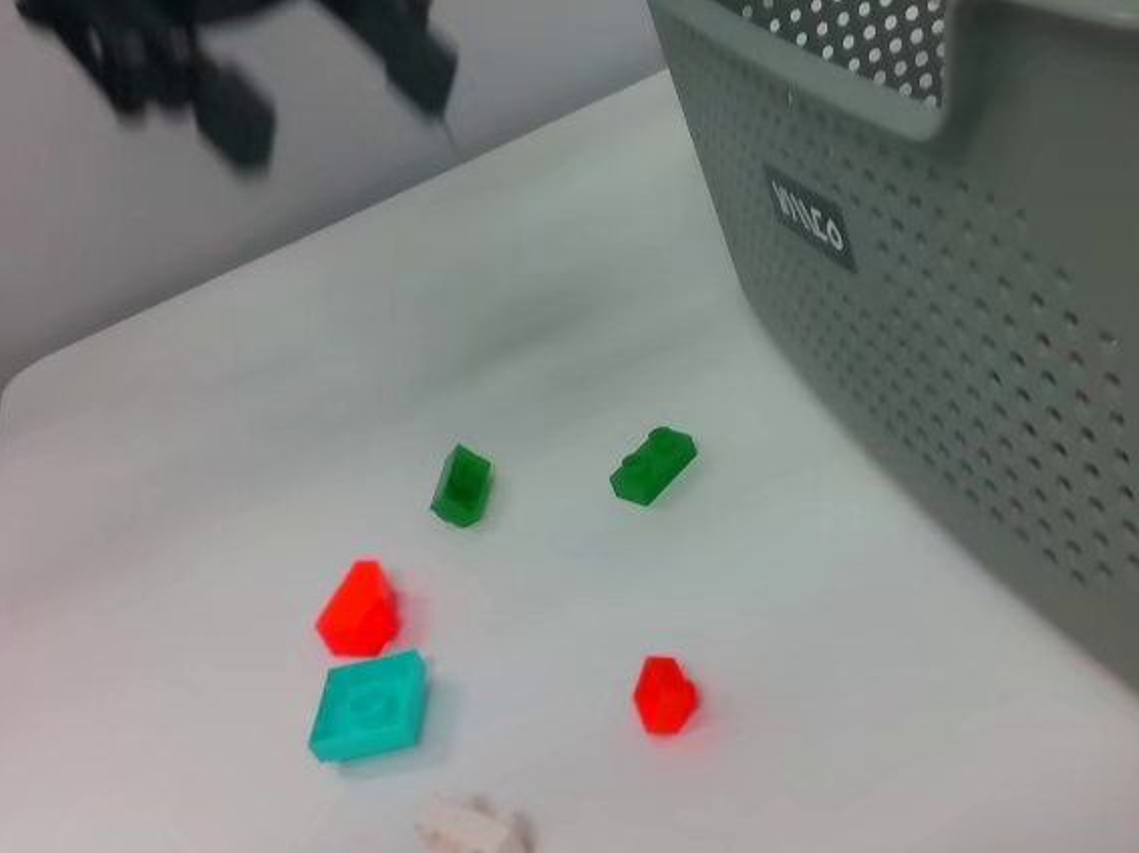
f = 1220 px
Prompt: Horizontally in the image, is the red block at <359, 620> on the left or the right of the small green block at <669, 451>?
Response: Left.

Prompt: What is the camera-frame offset (left/right, up/down, forward/back) of the small green block at <669, 451> relative to the teal block at <373, 701>? In centimetres, please.
Response: 9.6 centimeters to the right, 7.5 centimeters up, 5.9 centimeters forward.

Prompt: which way does the small green block at <669, 451> move in the image to get to the red block at <359, 620>, up or down?
Response: Down.

